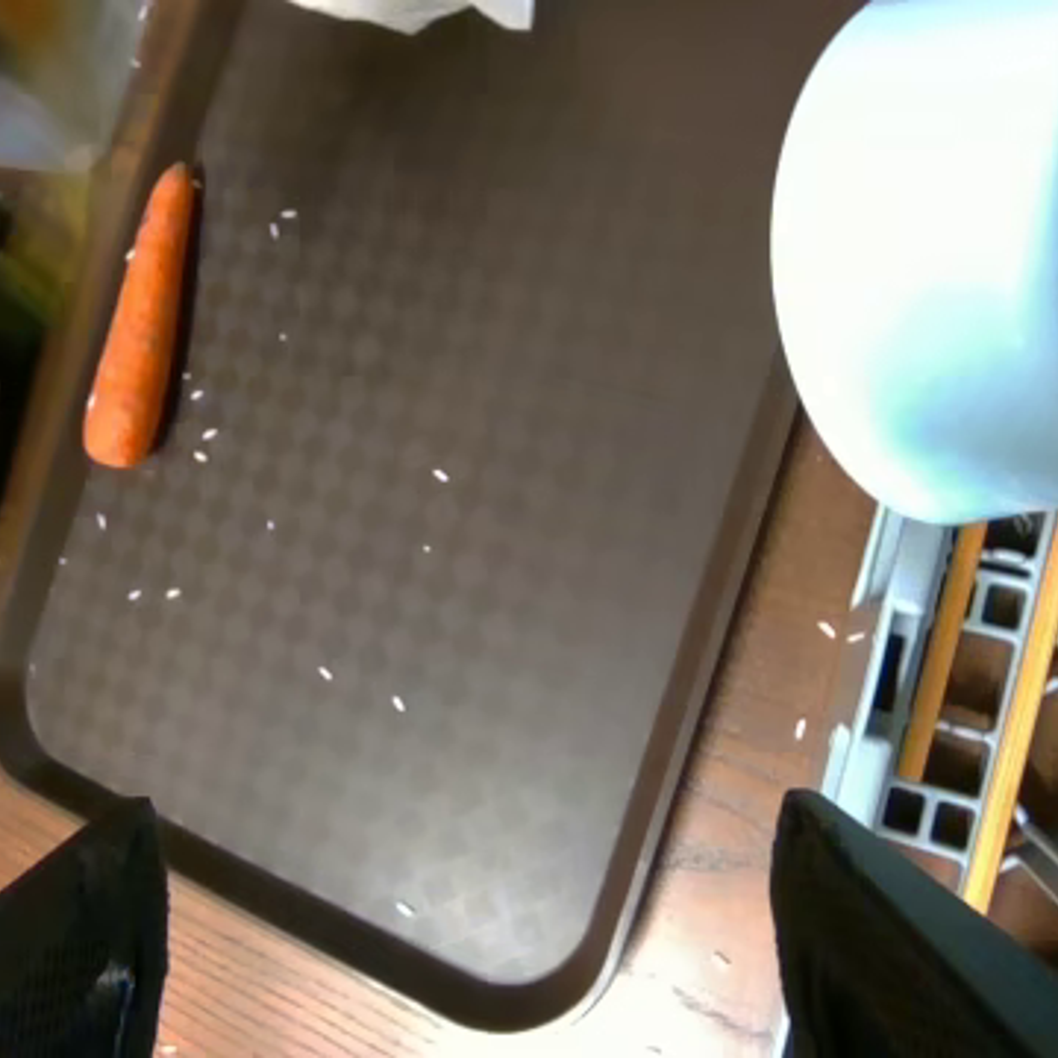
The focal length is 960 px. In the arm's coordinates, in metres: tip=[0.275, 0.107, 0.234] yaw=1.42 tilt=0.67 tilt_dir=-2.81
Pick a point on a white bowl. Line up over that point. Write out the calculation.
White bowl: at (1047, 224)
Where the gripper would land: (731, 735)
Offset right in the picture: about 0.072 m
Offset up in the picture: about 0.094 m
Picture right, in the arm's axes = (cos(yaw), sin(yaw)) = (cos(1.42), sin(1.42)) = (0.150, 0.989)
Picture up, in the arm's axes = (-sin(yaw), cos(yaw)) = (-0.989, 0.150)
Move = offset right * picture right + offset up * picture up = 0.072 * (0.150, 0.989) + 0.094 * (-0.989, 0.150) = (-0.082, 0.085) m
New position = tip + move = (0.275, 0.107) + (-0.082, 0.085) = (0.193, 0.192) m
Length of the move = sqrt((-0.082)^2 + 0.085^2) = 0.118 m
Lined up to begin with (within 0.02 m)? 0.118 >= 0.02, so no
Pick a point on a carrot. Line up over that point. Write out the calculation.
Carrot: at (139, 348)
Where the gripper would land: (731, 735)
Offset right in the picture: about -0.232 m
Offset up in the picture: about 0.152 m
Picture right, in the arm's axes = (cos(yaw), sin(yaw)) = (cos(1.42), sin(1.42)) = (0.150, 0.989)
Picture up, in the arm's axes = (-sin(yaw), cos(yaw)) = (-0.989, 0.150)
Move = offset right * picture right + offset up * picture up = -0.232 * (0.150, 0.989) + 0.152 * (-0.989, 0.150) = (-0.185, -0.207) m
New position = tip + move = (0.275, 0.107) + (-0.185, -0.207) = (0.090, -0.100) m
Length of the move = sqrt((-0.185)^2 + (-0.207)^2) = 0.278 m
Lined up to begin with (within 0.02 m)? 0.278 >= 0.02, so no
